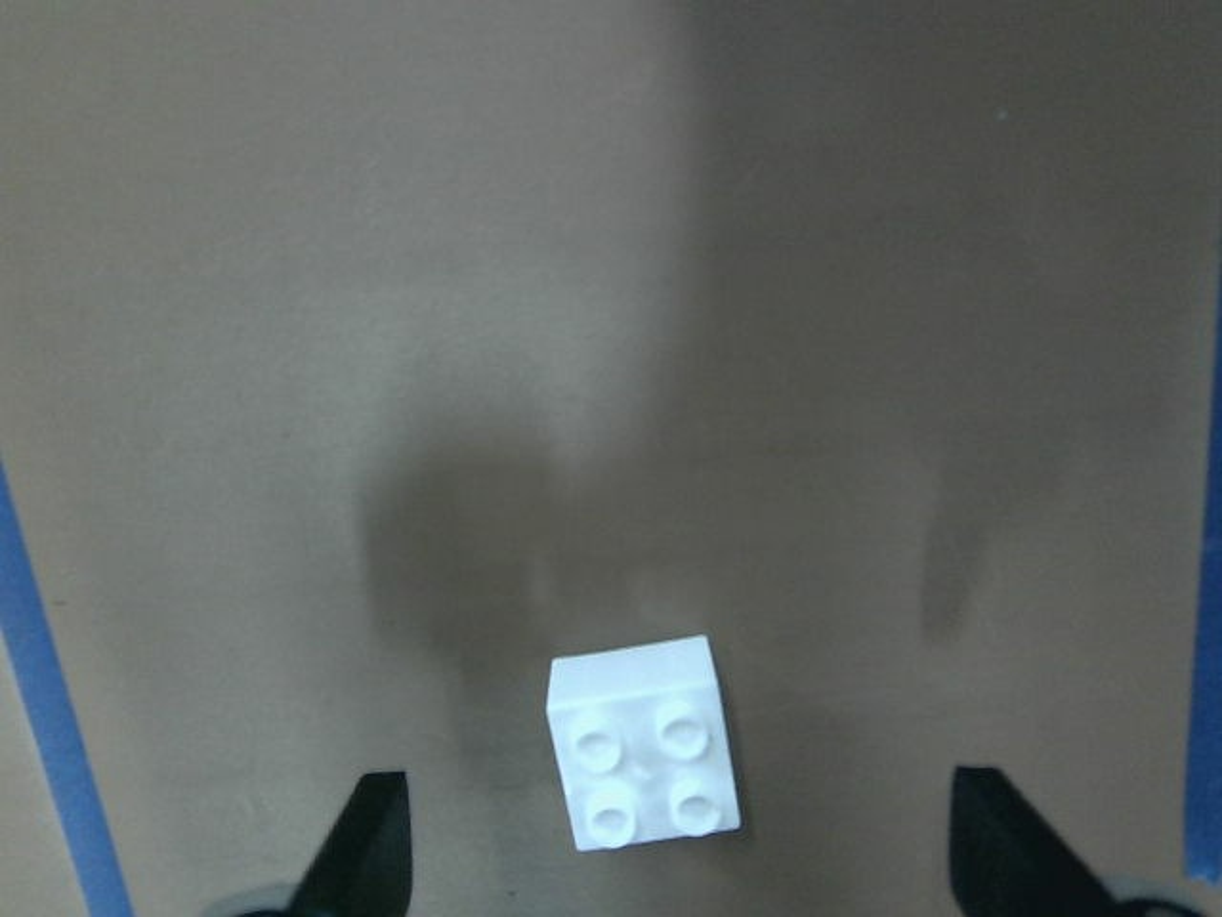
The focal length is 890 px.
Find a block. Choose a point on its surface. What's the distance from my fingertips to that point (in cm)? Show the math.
Where the fingertips would meet: at (684, 780), depth ≈ 16.0 cm
Block: at (634, 715), depth ≈ 16.5 cm
Ahead = object depth − fingertip depth = 16.5 − 16.0 = 0.5 cm
Right of the fingertips ≈ -0.9 cm
Down from the fingertips ≈ -1.0 cm
Straight-line distance = √(ahead² + right² + down²) = √(0.5² + (-0.9)² + (-1.0)²) = 1.4 cm
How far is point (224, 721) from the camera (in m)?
0.185
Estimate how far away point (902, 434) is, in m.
0.170
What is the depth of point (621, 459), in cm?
17.1
